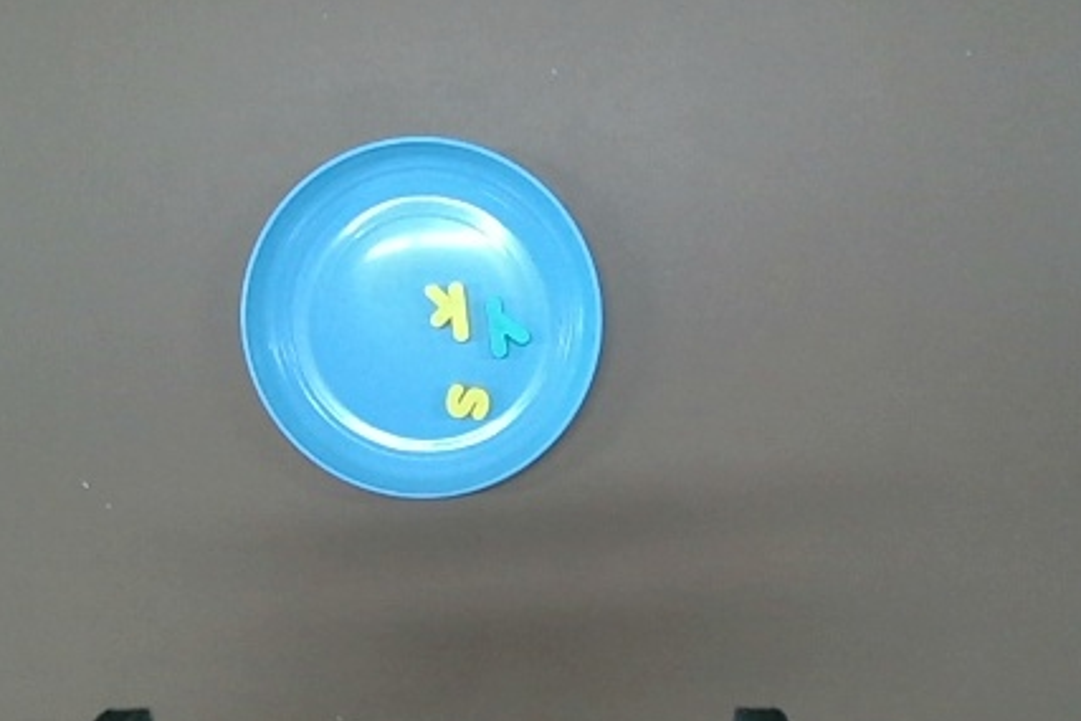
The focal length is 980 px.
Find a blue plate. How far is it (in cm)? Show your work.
Location: (337, 337)
Opposite edges: (241, 317), (603, 317)
Span in the image = 603 - 241 = 362 px
True span ≈ 19.9 cm
Distance from the camera = focal length · true span / span in the image = 980 · 19.9 / 362 = 53.9 cm
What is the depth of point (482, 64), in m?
0.549
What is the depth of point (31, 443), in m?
0.569
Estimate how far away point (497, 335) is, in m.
0.550
